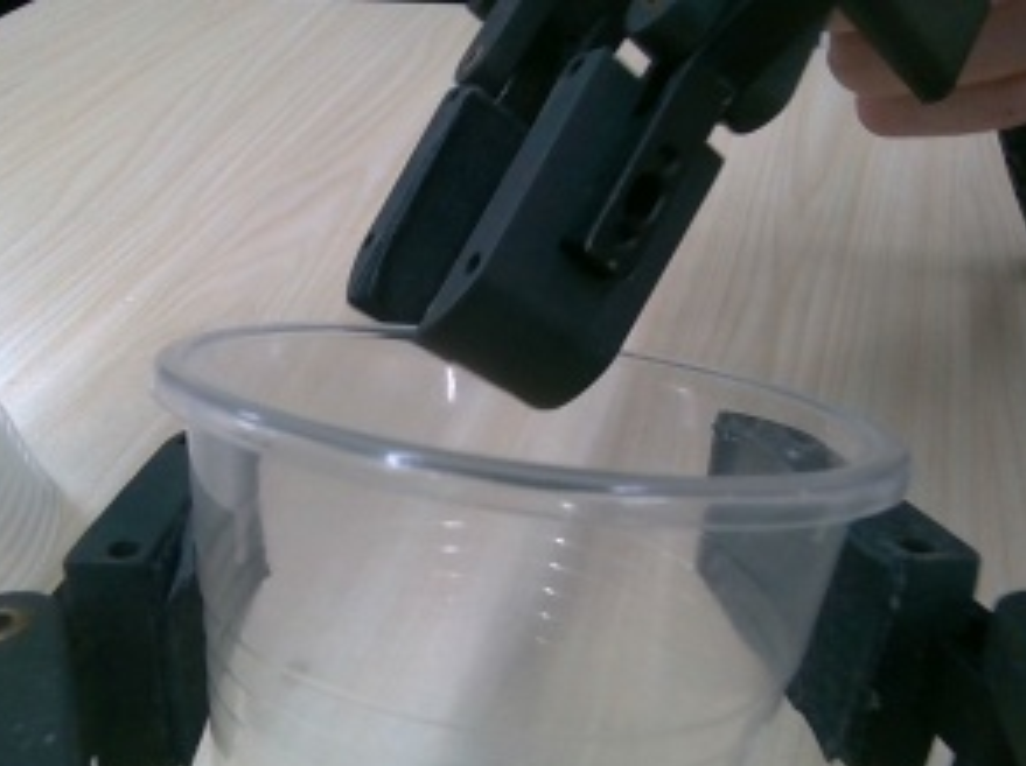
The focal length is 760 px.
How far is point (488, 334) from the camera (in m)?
0.098
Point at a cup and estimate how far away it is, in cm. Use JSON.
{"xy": [516, 585], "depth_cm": 5.8}
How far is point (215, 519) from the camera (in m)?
0.069
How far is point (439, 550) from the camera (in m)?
0.058
